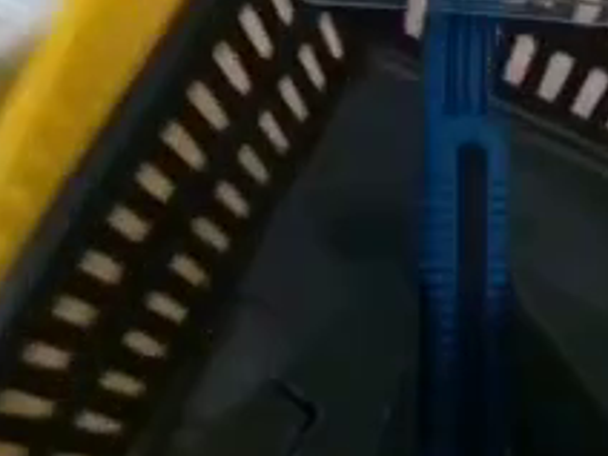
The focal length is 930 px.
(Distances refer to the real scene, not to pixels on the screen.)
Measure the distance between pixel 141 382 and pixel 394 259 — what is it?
49mm

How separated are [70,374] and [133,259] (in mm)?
18

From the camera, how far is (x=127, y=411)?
0.156 meters

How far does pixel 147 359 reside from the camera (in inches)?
6.15

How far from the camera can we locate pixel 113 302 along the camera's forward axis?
138 millimetres

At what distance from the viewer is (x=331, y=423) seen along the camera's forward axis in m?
0.070

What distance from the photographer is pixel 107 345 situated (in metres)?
0.141

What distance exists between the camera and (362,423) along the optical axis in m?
0.070

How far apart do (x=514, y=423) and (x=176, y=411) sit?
85mm

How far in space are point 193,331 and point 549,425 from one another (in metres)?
0.093

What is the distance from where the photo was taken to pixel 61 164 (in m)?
0.136

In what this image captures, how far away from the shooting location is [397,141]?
6.95 inches

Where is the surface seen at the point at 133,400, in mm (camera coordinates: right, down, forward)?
(-27, 27, 156)

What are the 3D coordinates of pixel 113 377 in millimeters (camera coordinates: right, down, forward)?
(-28, 22, 147)

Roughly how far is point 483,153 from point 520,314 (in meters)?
0.017

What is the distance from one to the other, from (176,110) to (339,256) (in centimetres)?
5.2

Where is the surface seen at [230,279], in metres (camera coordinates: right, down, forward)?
(-0.013, 0.009, 0.170)

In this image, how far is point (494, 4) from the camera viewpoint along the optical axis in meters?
0.092
